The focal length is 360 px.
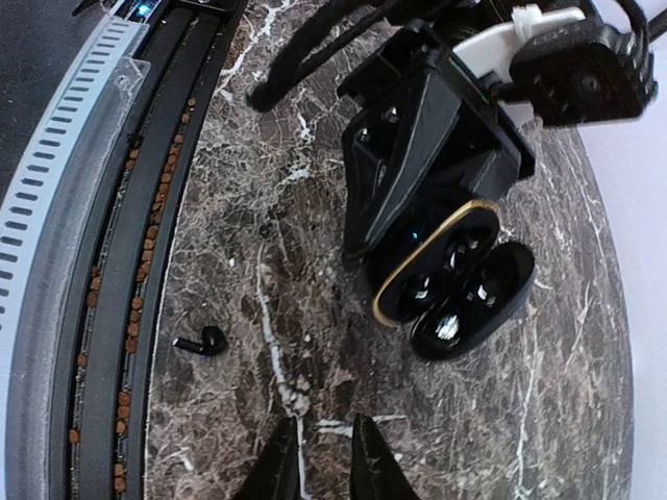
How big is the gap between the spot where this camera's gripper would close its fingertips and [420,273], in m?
0.057

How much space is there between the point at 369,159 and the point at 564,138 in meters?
0.616

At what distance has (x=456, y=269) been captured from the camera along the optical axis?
0.113 meters

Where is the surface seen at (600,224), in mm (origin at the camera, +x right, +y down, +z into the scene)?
(503, -48, 513)

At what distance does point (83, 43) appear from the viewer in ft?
0.741

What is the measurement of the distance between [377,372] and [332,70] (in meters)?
0.287

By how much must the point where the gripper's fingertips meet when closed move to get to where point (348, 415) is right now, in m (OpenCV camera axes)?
(0.017, 0.061, 0.134)

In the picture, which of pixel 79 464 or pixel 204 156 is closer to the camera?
pixel 79 464

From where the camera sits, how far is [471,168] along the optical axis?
14.7 centimetres

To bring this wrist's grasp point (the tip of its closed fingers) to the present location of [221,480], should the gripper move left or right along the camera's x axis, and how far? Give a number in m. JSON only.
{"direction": "left", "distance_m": 0.062}

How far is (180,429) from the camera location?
0.182m

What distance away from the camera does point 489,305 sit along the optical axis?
0.107 m

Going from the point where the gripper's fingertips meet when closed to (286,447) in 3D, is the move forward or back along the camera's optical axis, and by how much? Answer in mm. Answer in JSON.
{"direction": "back", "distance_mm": 17}

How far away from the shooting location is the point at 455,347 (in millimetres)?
107

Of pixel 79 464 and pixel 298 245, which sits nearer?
pixel 79 464

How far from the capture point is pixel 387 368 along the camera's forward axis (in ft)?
0.824

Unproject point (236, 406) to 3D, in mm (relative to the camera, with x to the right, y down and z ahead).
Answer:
(-54, 96, 201)

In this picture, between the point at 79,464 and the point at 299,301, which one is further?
the point at 299,301

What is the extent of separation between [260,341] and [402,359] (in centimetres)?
11.0

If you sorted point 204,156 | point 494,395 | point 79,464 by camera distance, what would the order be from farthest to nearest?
point 494,395 > point 204,156 > point 79,464

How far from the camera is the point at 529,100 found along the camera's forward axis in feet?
0.382

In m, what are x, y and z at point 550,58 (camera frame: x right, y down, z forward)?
(0.078, -0.066, 0.093)

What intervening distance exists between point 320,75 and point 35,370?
1.112ft

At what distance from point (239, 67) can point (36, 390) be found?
0.296m

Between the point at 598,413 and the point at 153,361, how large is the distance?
1.744 ft

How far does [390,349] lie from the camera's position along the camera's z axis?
25.7cm

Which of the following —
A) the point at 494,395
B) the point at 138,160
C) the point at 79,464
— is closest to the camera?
the point at 79,464
